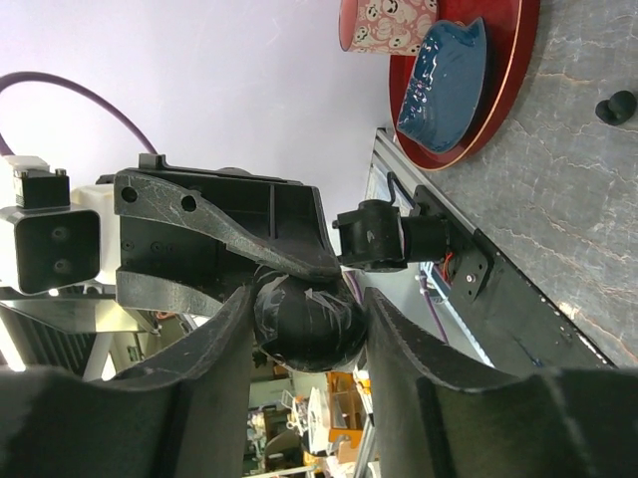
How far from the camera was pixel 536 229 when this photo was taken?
378 mm

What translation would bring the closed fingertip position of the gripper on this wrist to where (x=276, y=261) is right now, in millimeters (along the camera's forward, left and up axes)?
(4, 14, 12)

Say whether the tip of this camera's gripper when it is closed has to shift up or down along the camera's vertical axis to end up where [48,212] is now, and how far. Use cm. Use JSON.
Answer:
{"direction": "up", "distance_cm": 3.4}

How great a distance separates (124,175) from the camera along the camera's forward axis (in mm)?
184

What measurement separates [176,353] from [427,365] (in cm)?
5.3

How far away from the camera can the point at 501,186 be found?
0.42m

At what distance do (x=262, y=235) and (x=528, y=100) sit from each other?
1.109 ft

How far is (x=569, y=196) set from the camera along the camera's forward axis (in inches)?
13.36

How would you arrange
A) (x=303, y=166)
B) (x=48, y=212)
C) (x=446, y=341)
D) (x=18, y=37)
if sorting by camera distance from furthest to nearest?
1. (x=303, y=166)
2. (x=18, y=37)
3. (x=446, y=341)
4. (x=48, y=212)

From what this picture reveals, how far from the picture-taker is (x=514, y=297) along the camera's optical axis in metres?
0.41

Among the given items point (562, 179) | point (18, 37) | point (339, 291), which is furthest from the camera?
point (18, 37)

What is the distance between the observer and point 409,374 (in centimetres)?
7.1

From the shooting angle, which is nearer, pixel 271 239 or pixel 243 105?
pixel 271 239

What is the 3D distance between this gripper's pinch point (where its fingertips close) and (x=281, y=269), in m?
0.01

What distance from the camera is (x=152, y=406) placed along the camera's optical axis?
47mm

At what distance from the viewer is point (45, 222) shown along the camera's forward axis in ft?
0.63

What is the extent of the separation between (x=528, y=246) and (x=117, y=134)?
651 mm

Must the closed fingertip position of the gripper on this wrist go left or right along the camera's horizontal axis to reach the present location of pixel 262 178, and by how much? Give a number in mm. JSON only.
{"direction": "left", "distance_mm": 29}

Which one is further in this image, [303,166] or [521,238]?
[303,166]

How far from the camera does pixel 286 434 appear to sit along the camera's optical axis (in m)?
3.94

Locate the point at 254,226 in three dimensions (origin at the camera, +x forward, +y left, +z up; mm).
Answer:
(188, 30, 6)

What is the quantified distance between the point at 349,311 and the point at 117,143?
2.237ft

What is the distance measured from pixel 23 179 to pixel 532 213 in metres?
0.41

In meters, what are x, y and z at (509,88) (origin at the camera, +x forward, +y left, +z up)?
(0.380, -0.190, 0.149)

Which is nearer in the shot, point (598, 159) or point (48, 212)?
point (48, 212)

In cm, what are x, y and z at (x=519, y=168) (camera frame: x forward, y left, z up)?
(39.6, -20.8, 7.3)

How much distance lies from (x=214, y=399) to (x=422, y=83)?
544 millimetres
